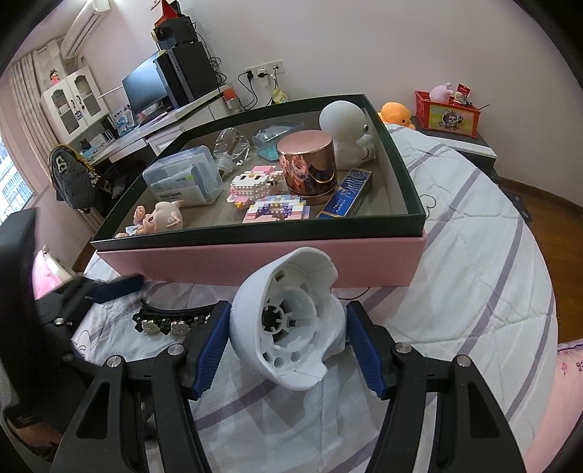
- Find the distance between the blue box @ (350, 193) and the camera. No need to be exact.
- Its depth is about 166 millimeters.
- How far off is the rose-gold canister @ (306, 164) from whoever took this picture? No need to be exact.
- 162 millimeters.
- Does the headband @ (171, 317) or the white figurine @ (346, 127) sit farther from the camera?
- That's the white figurine.
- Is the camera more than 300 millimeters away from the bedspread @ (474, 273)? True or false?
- false
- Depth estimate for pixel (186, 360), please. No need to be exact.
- Pixel (186, 360) sits about 69 millimeters away.
